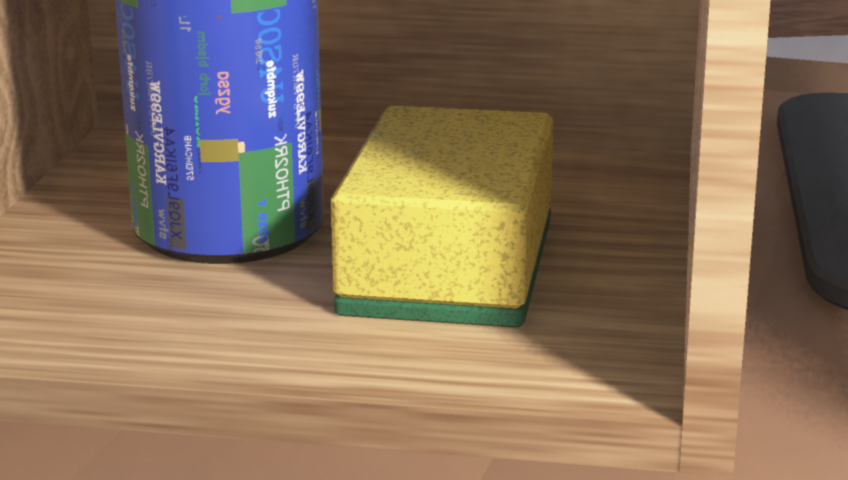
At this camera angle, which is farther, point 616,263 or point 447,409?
point 616,263

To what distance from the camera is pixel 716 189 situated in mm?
419

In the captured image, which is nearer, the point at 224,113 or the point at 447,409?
the point at 447,409

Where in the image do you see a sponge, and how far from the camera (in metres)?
(444,217), 0.492 metres

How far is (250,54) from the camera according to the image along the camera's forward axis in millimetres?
520

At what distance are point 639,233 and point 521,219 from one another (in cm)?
9.6

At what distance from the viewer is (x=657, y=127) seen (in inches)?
25.46

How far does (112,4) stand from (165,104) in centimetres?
15.1

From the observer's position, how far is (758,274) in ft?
1.888

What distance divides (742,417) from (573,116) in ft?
0.658

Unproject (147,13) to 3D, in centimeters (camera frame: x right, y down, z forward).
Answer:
(-8.7, -7.1, 51.8)

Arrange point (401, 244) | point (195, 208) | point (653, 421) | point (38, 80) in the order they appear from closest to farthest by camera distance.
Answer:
point (653, 421) < point (401, 244) < point (195, 208) < point (38, 80)

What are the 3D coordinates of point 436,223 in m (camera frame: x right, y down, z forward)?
(0.004, -0.005, 0.493)

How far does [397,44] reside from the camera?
0.651m

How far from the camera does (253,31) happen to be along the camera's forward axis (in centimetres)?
51.8

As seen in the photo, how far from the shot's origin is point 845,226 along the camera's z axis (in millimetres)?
590

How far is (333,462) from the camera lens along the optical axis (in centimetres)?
45.7

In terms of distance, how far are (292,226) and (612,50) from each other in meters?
0.161
